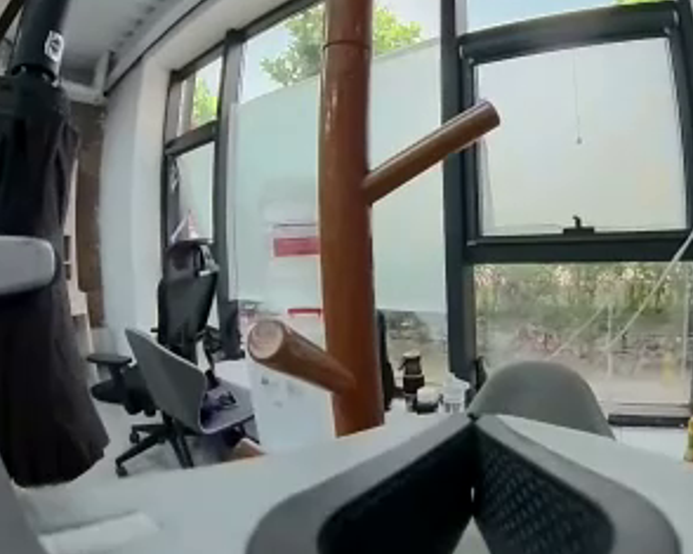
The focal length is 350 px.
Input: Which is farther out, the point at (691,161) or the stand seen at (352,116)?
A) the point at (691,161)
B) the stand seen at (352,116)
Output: A) the point at (691,161)
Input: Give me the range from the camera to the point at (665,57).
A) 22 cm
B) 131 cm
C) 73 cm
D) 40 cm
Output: C) 73 cm
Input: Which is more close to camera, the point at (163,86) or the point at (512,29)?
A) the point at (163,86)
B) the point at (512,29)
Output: B) the point at (512,29)
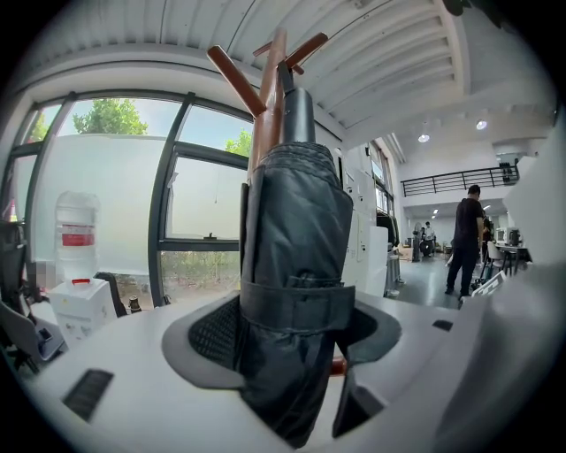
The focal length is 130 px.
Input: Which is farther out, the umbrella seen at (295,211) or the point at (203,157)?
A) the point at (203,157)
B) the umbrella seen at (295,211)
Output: A) the point at (203,157)
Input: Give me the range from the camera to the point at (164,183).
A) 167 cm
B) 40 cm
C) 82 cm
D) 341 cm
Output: C) 82 cm
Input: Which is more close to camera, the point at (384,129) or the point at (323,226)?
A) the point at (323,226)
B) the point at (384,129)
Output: A) the point at (323,226)
